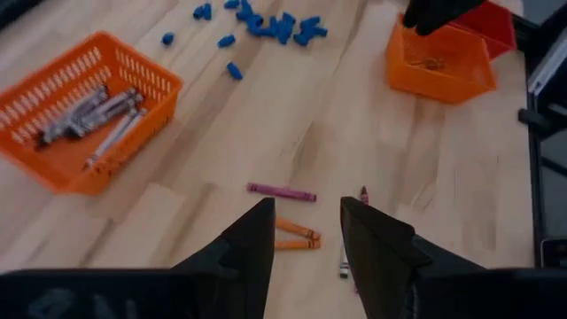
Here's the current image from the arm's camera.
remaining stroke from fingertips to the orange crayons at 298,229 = 171 mm
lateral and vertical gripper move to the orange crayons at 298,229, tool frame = right: 3 mm and down: 120 mm
